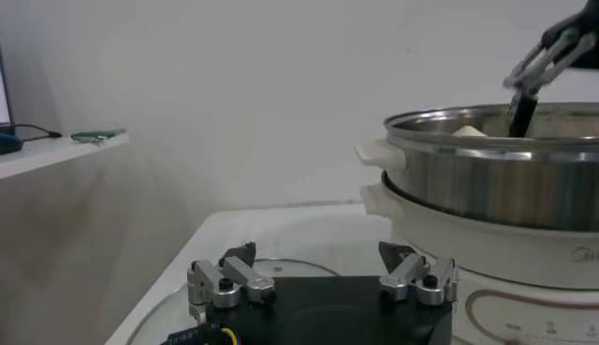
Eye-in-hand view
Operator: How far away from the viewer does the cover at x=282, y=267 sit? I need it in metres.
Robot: 0.478 m
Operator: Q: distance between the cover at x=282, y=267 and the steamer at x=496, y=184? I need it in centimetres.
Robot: 32.8 cm
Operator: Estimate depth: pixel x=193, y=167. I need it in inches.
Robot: 28.3 in
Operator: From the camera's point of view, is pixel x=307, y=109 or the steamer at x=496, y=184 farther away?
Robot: Pixel x=307, y=109
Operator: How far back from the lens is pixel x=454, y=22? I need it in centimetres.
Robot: 60.4 cm
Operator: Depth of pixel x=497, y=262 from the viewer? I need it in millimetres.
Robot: 265 mm
